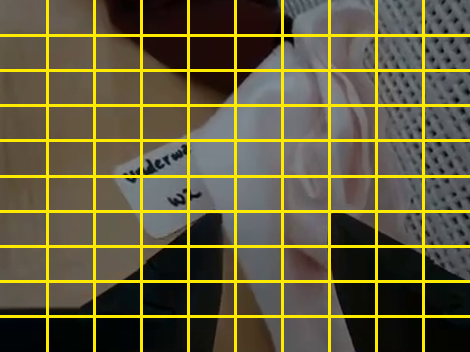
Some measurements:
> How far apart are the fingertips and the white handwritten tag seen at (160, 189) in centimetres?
6.9 cm
